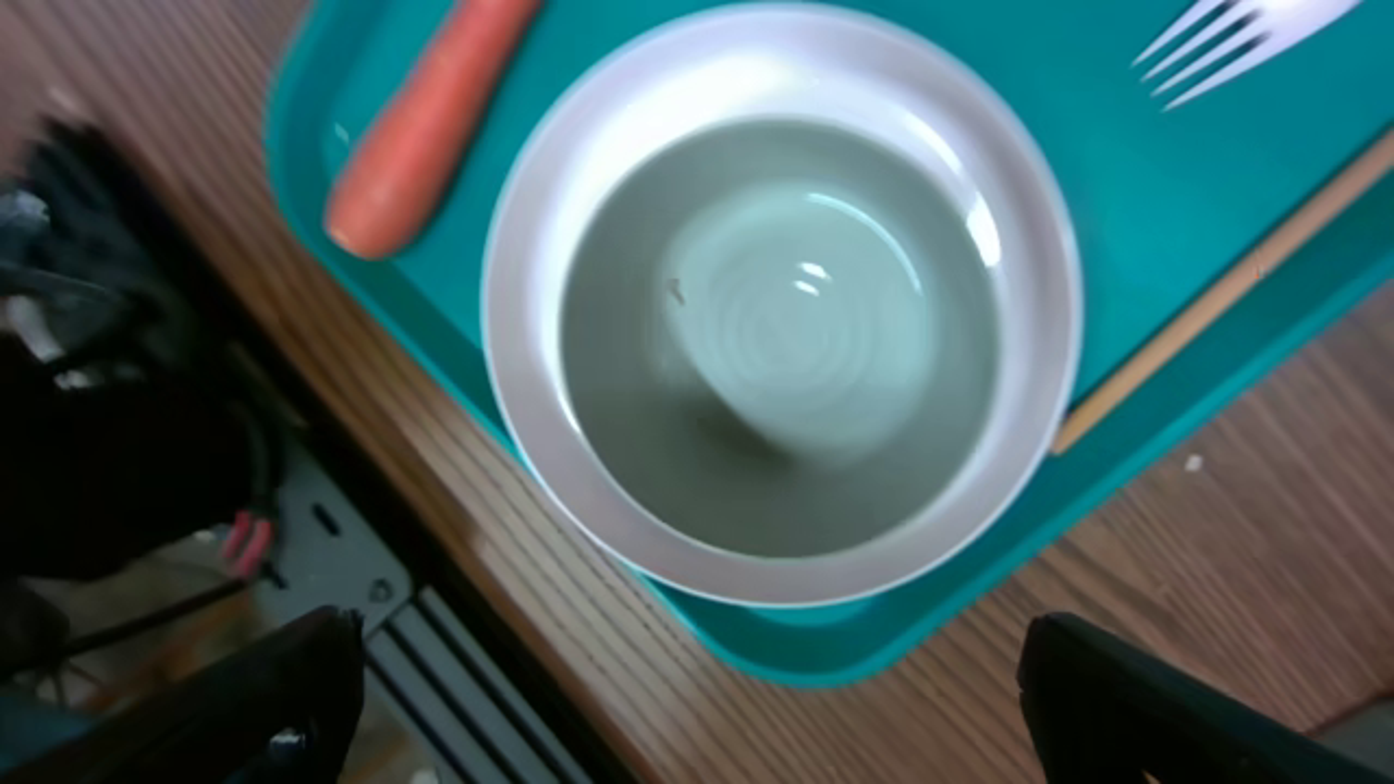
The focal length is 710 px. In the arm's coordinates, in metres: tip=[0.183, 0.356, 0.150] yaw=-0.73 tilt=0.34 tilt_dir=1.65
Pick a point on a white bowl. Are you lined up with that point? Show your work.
White bowl: pixel (787, 327)
Where the gripper would land: (805, 409)
Offset right in the image ≈ -0.007 m
Offset up in the image ≈ 0.027 m
Image right, in the arm's axes = (cos(yaw), sin(yaw)) = (cos(-0.73), sin(-0.73)) = (0.745, -0.667)
Image up, in the arm's axes = (-sin(yaw), cos(yaw)) = (0.667, 0.745)
Move = offset right × image right + offset up × image up = -0.007 × (0.745, -0.667) + 0.027 × (0.667, 0.745) = (0.013, 0.025) m
Target = tip + move = (0.183, 0.356) + (0.013, 0.025) = (0.196, 0.381) m
Distance to move = √(0.013² + 0.025²) = 0.028 m
Lined up (within 0.02 m)? 0.028 ≥ 0.02, so no
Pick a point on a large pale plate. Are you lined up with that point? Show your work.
Large pale plate: pixel (534, 471)
Where the gripper would land: (805, 409)
Offset right in the image ≈ -0.092 m
Offset up in the image ≈ -0.025 m
Image right, in the arm's axes = (cos(yaw), sin(yaw)) = (cos(-0.73), sin(-0.73)) = (0.745, -0.667)
Image up, in the arm's axes = (-sin(yaw), cos(yaw)) = (0.667, 0.745)
Move = offset right × image right + offset up × image up = -0.092 × (0.745, -0.667) + (-0.025) × (0.667, 0.745) = (-0.085, 0.043) m
Target = tip + move = (0.183, 0.356) + (-0.085, 0.043) = (0.098, 0.399) m
Distance to move = √((-0.085)² + 0.043²) = 0.095 m
Lined up (within 0.02 m)? 0.095 ≥ 0.02, so no
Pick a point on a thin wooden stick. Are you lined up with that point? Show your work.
Thin wooden stick: pixel (1220, 284)
Where the gripper would land: (805, 409)
Offset right in the image ≈ 0.116 m
Offset up in the image ≈ 0.045 m
Image right, in the arm's axes = (cos(yaw), sin(yaw)) = (cos(-0.73), sin(-0.73)) = (0.745, -0.667)
Image up, in the arm's axes = (-sin(yaw), cos(yaw)) = (0.667, 0.745)
Move = offset right × image right + offset up × image up = 0.116 × (0.745, -0.667) + 0.045 × (0.667, 0.745) = (0.116, -0.044) m
Target = tip + move = (0.183, 0.356) + (0.116, -0.044) = (0.299, 0.312) m
Distance to move = √(0.116² + (-0.044)²) = 0.124 m
Lined up (within 0.02 m)? 0.124 ≥ 0.02, so no
